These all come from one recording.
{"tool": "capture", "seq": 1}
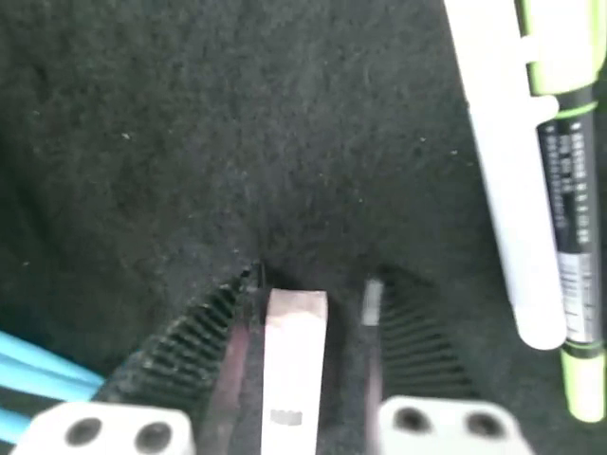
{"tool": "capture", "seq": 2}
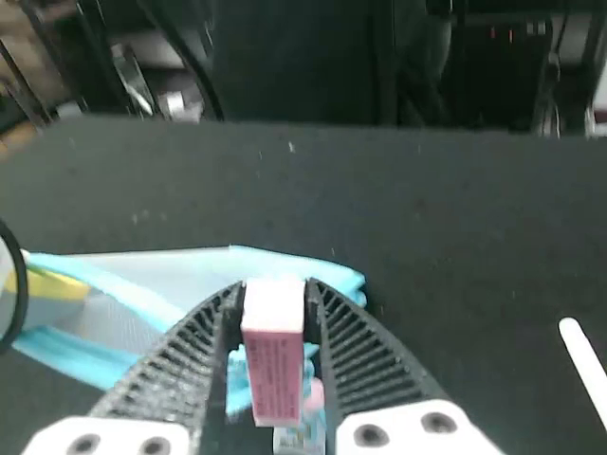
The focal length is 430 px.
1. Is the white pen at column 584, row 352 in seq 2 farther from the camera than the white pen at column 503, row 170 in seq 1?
Yes.
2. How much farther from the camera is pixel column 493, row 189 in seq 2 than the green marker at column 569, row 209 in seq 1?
266mm.
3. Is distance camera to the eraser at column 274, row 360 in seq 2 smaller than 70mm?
No.
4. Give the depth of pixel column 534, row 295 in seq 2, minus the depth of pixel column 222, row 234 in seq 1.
173mm.
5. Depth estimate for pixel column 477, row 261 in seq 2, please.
319mm.
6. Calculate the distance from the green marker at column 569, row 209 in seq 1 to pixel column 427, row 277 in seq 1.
38mm.
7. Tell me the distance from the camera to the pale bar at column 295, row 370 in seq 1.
121mm.
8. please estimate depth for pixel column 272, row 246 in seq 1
119mm.
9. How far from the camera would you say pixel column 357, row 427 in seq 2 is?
75mm.
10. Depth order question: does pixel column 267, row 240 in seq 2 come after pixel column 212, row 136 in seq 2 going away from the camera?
No.
